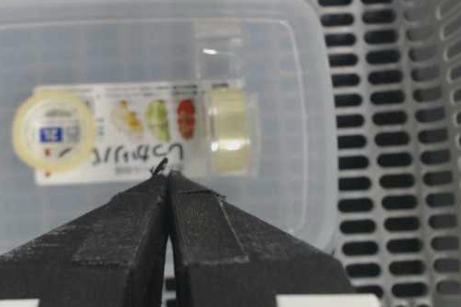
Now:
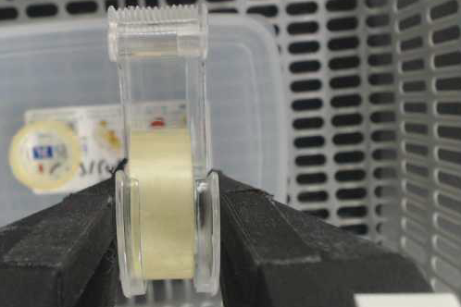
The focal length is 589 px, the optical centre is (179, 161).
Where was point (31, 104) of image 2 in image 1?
[40, 78]
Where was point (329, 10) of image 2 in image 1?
[365, 24]
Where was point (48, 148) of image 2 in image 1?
[58, 130]
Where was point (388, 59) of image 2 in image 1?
[434, 72]
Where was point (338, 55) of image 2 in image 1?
[378, 68]
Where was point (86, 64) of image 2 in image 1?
[107, 38]
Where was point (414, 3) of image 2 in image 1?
out of view
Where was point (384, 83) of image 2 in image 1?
[431, 99]
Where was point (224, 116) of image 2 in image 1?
[262, 100]
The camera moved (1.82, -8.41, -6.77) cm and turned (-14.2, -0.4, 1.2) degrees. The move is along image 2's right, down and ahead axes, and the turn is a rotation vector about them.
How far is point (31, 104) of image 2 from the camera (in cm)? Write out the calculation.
Same point in image 1: (40, 78)
Lens distortion: small
With the camera's turn undone = (40, 78) rotated by (14.2, 0.4, -1.2) degrees = (32, -76)
Shift in y = -76 - 104 = -180 px
Pixels from centre = -76 - 161 = -237 px
Depth = (focal length × move down - pixels from centre × move ahead) / shift = (589 × (-8.41) - (-237) × (-6.77)) / (-180) = (-4953.49 - 1604.49) / (-180) = -6557.98 / (-180) = 36.4 cm
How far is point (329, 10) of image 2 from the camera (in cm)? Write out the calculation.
Same point in image 1: (365, 24)
Lens distortion: small
With the camera's turn undone = (365, 24) rotated by (14.2, 0.4, -1.2) degrees = (383, -148)
Shift in y = -148 - 10 = -158 px
Pixels from centre = -148 - 161 = -309 px
Depth = (focal length × move down - pixels from centre × move ahead) / shift = (589 × (-8.41) - (-309) × (-6.77)) / (-158) = (-4953.49 - 2091.93) / (-158) = -7045.42 / (-158) = 44.6 cm
